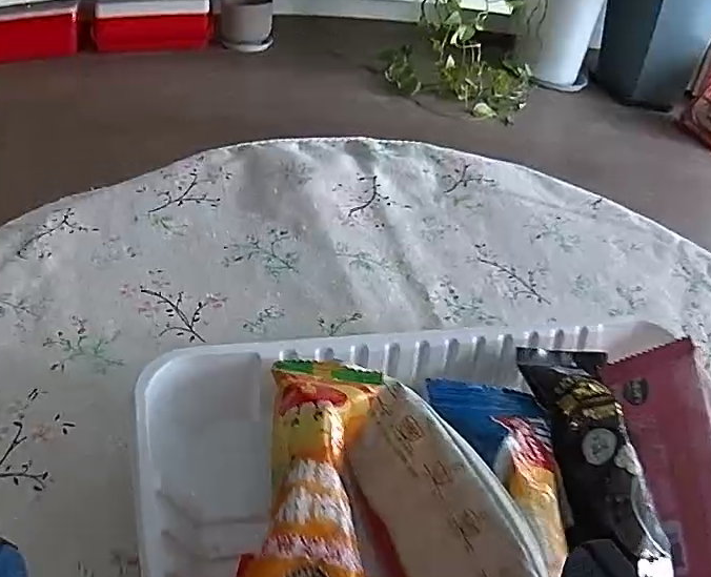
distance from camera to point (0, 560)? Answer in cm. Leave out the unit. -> 9
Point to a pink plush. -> not visible
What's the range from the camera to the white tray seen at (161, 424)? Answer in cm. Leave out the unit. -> 23
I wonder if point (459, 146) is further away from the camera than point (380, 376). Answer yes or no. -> yes
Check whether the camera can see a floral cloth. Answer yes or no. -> yes
